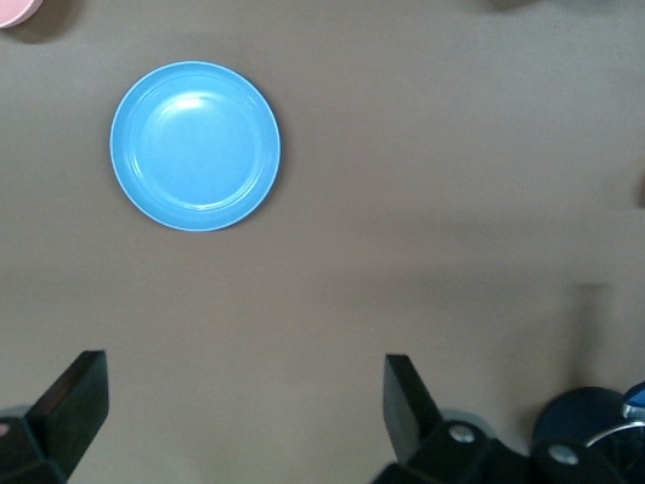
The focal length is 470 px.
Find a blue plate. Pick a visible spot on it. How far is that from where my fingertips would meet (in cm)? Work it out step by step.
Where the fingertips would meet: at (250, 365), depth ≈ 16.4 cm
Blue plate: at (196, 140), depth ≈ 56.5 cm
Ahead = object depth - fingertip depth = 56.5 - 16.4 = 40.1 cm
Right of the fingertips ≈ -9.1 cm
Down from the fingertips ≈ -12.4 cm
Total distance = √(ahead² + right² + down²) = √(40.1² + (-9.1)² + (-12.4)²) = 42.9 cm
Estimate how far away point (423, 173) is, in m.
0.581
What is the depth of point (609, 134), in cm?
57.5
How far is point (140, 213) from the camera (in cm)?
58.6
